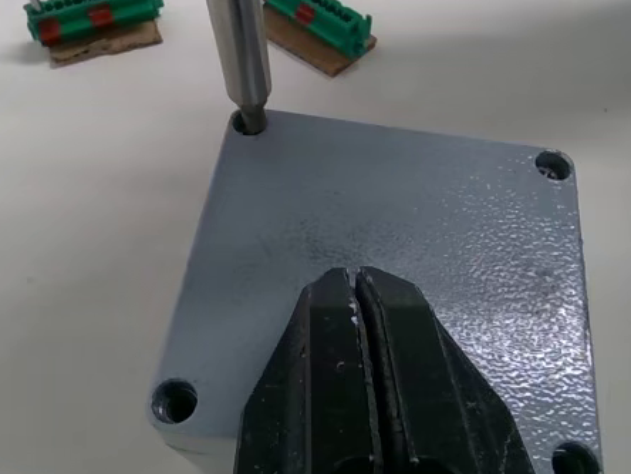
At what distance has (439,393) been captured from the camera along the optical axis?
6.5cm

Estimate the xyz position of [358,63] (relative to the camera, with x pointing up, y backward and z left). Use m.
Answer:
(0.063, -0.203, -0.016)

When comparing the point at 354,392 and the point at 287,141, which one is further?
the point at 287,141

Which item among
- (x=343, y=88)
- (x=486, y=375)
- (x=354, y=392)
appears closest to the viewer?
(x=354, y=392)

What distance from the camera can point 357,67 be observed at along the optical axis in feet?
0.662

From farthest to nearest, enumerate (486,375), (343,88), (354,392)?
(343,88) > (486,375) > (354,392)

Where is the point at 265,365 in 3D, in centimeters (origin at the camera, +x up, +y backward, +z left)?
(-2.2, -9.5, 0.9)

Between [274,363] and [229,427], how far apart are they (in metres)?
0.021

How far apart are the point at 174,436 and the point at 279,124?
0.067 m

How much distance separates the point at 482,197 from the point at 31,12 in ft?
0.542

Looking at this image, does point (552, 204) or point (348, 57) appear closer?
point (552, 204)

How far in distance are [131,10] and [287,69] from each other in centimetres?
6.0

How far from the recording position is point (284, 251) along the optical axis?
0.351ft

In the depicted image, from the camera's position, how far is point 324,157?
11.9 cm

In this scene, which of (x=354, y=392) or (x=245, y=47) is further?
(x=245, y=47)

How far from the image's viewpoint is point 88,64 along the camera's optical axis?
0.198 metres

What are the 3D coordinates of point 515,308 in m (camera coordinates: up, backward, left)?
(-0.013, -0.104, -0.037)

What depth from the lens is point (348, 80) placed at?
19.9cm

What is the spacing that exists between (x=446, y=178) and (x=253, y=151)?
0.135ft

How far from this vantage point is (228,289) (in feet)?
0.336

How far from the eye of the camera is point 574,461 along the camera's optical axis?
0.092m

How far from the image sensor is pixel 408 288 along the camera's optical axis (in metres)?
0.089
